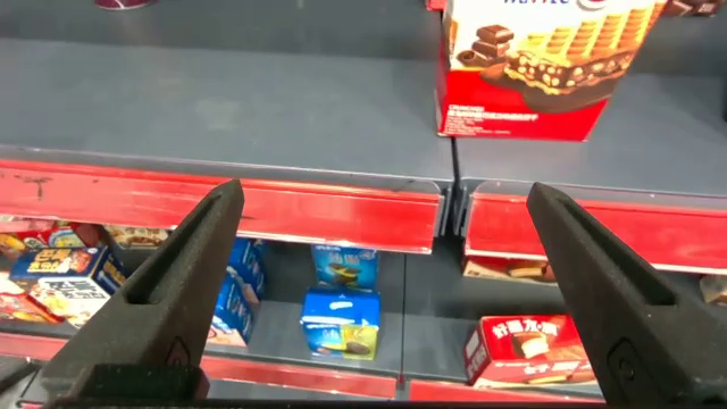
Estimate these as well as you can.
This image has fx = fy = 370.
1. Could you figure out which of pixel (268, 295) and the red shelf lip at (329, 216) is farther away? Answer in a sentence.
The more distant is pixel (268, 295).
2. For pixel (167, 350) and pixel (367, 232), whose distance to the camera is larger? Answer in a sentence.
The more distant is pixel (367, 232).
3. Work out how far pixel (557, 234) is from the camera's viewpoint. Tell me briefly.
10.6 centimeters or so.
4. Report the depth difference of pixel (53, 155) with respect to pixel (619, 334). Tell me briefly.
Roughly 16.5 centimeters farther from the camera.
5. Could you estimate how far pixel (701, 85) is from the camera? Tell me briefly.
27.7 centimeters.
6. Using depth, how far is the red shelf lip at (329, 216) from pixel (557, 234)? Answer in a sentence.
I'd say 14.8 centimeters.
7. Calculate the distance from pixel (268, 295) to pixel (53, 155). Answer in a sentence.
It's about 42.6 centimeters.
